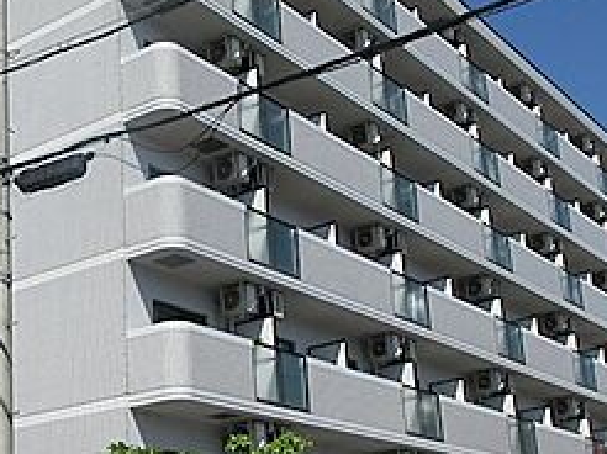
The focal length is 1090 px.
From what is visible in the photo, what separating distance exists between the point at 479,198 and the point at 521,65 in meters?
6.98

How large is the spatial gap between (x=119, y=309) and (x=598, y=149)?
2971 centimetres

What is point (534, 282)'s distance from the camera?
33.6 meters

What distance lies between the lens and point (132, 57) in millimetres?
20556

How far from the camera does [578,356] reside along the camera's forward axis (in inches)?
1394

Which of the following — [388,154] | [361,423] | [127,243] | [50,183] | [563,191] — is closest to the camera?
[50,183]

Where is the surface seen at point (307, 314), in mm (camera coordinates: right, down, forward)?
(62, 1922, 23995)

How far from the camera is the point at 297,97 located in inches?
1011

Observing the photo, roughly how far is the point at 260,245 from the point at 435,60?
1193 cm

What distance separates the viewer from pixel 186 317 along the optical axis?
68.1 feet

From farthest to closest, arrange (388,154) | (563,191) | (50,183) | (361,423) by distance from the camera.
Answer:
(563,191) > (388,154) > (361,423) > (50,183)

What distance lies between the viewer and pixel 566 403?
1396 inches

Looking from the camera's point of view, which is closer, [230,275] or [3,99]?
[3,99]

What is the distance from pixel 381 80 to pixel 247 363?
412 inches

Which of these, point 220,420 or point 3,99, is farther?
point 220,420

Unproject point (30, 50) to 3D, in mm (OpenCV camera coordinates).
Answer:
(-5675, -3680, 22376)

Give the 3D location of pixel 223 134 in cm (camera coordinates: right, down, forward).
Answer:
(-157, -180, 2122)

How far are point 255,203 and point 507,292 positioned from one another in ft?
43.8

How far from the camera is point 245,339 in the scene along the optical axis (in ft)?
67.5

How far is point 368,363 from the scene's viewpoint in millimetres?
26134

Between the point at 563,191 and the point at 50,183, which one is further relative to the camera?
the point at 563,191

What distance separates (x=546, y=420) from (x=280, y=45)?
16141 millimetres

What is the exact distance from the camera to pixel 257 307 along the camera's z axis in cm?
2172
